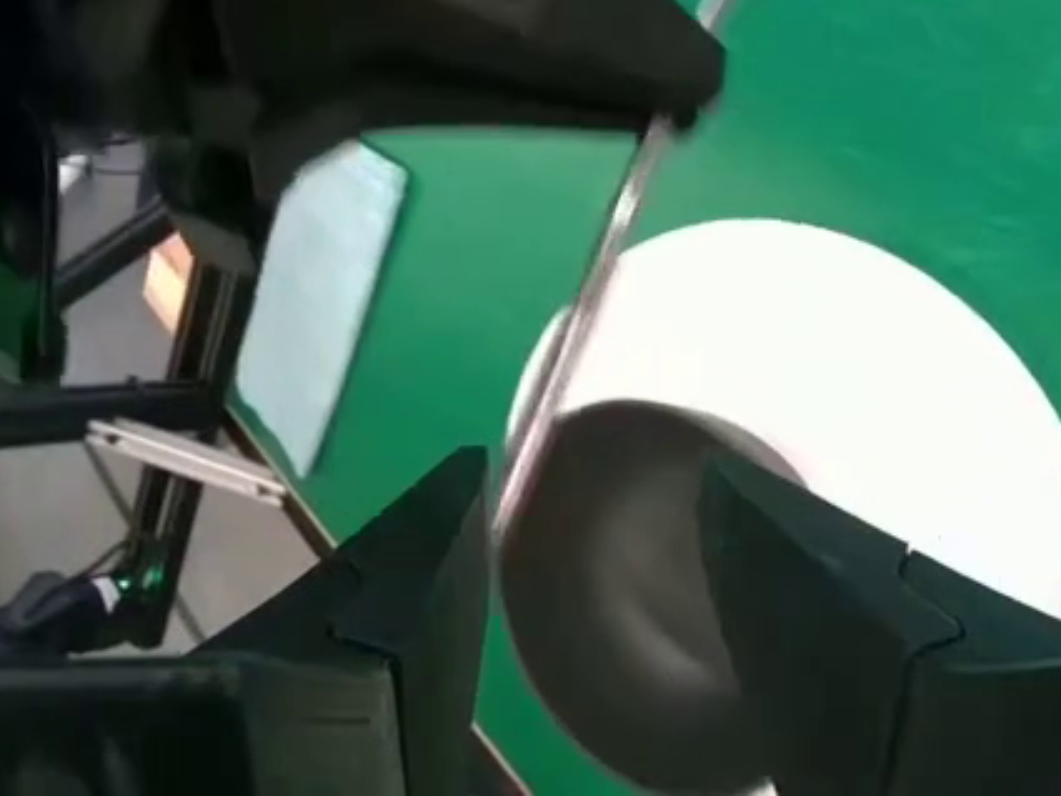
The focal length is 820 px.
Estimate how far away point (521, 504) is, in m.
0.35
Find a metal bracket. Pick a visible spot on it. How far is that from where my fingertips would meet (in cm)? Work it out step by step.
Where the fingertips would meet: pixel (614, 484), depth ≈ 10.9 cm
Metal bracket: pixel (171, 454), depth ≈ 61.2 cm
Ahead = object depth − fingertip depth = 61.2 − 10.9 = 50.3 cm
Right of the fingertips ≈ -28.5 cm
Down from the fingertips ≈ 6.4 cm
Straight-line distance = √(ahead² + right² + down²) = √(50.3² + (-28.5)² + 6.4²) = 58.2 cm
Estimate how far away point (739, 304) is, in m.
0.35
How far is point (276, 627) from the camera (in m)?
0.06
